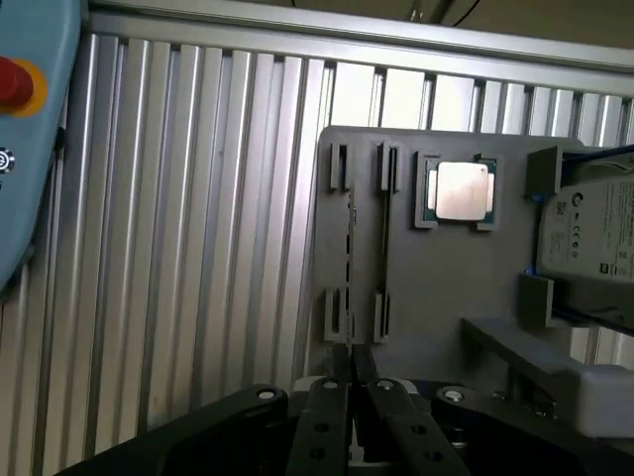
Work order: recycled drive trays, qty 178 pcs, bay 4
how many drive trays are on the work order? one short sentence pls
The work order lists 178 pcs.

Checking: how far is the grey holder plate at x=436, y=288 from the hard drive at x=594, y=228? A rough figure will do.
approx. 11 cm

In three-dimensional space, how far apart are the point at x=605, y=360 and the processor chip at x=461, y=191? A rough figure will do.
approx. 19 cm

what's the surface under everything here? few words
Ribbed, silvery metal surface

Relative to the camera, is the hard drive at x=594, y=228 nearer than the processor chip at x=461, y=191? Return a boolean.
true

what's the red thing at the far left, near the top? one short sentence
It's a red push button on a yellow base, looks like an emergency stop.

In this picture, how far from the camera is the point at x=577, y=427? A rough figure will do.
approx. 17 cm

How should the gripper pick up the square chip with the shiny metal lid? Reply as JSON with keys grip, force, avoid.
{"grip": "opposite outer edges", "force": "light", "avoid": "touching the contacts on the underside"}

